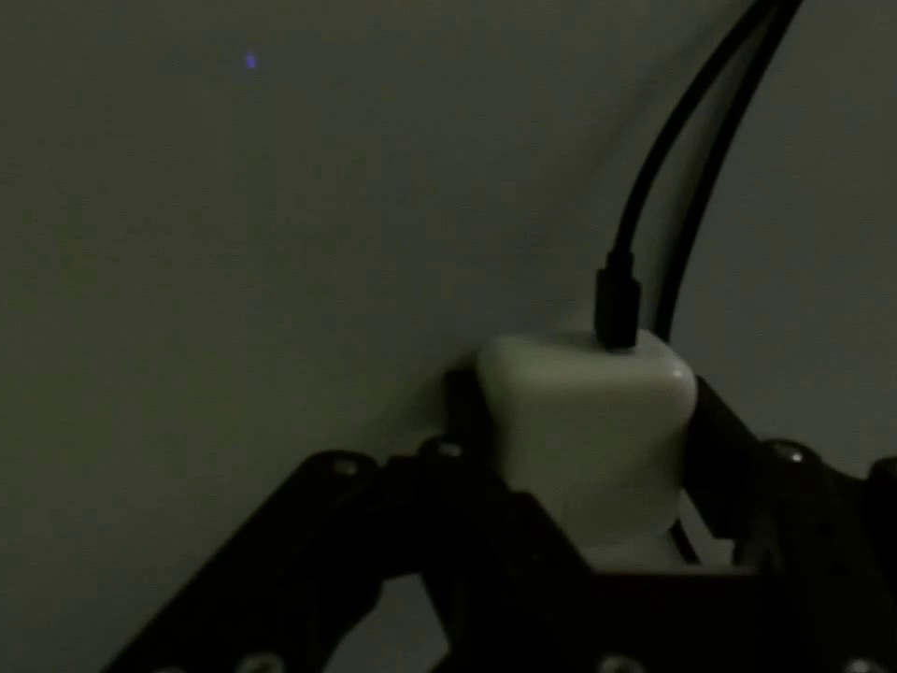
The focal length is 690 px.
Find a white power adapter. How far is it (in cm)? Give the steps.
Pixel: (590, 430)
Endpoints: (496, 452), (682, 444)
Apparent size = √((682 - 496)² + (452 - 444)²) = 186 px
Physical size ≈ 3.9 cm
Depth = focal length · physical size / apparent size = 690 · 3.9 / 186 = 14.5 cm
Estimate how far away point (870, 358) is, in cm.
18.0
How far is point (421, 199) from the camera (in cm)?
15.0
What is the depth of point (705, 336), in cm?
17.2
